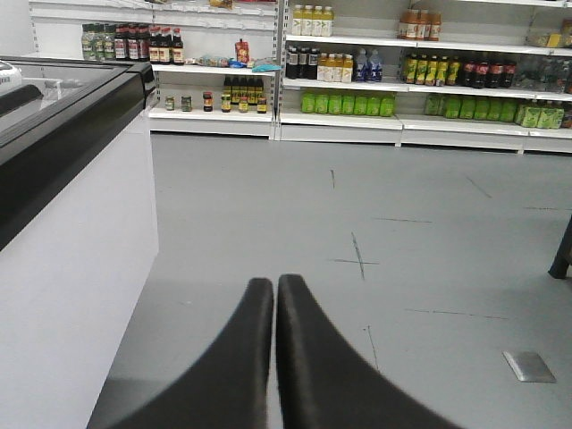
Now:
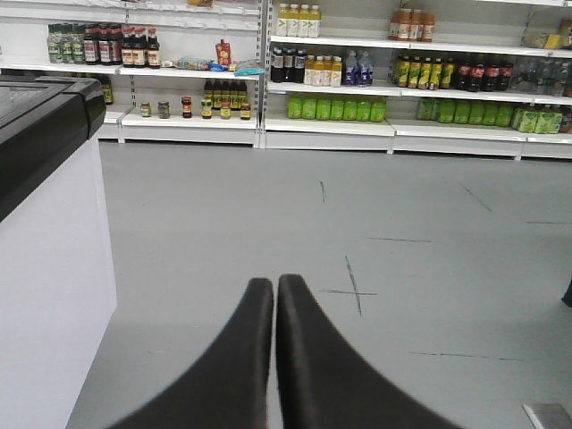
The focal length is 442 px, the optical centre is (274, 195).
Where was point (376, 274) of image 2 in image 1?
[379, 248]
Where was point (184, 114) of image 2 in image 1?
[205, 108]
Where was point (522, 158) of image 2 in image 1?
[525, 152]
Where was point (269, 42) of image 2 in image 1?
[285, 41]
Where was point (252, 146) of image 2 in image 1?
[268, 138]
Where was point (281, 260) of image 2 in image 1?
[293, 234]
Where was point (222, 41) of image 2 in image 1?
[241, 40]
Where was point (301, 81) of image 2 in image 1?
[314, 78]
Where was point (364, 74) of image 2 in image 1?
[373, 71]
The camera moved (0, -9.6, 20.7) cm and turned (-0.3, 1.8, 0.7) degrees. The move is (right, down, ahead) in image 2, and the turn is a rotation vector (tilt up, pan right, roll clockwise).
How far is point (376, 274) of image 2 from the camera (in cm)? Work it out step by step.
In image 1: (379, 248)
Lens distortion: small
With the camera's turn undone = (379, 248) rotated by (0.3, -1.8, -0.7) degrees = (365, 244)
Parallax in y = 244 - 274 = -30 px
Pixels from centre = 244 - 195 = 49 px
Depth = (focal length × move down - pixels from centre × move ahead) / parallax = (442 × (-9.6) - 49 × 20.7) / (-30) = (-4243.2 - 1014.3) / (-30) = -5257.5 / (-30) = 175.2 cm
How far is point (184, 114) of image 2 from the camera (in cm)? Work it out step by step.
In image 1: (205, 108)
Lens distortion: small
With the camera's turn undone = (205, 108) rotated by (0.3, -1.8, -0.7) degrees = (190, 106)
Parallax in y = 106 - 114 = -8 px, too small to triangulate
Estimated depth ≈ 305.4 cm
